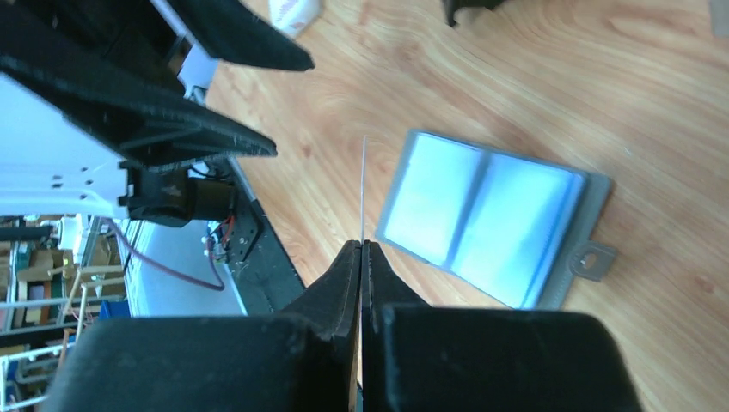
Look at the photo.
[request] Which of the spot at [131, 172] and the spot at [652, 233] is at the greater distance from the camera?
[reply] the spot at [131, 172]
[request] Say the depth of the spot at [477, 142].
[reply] 29 cm
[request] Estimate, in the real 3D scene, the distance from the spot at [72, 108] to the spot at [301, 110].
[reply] 32 cm
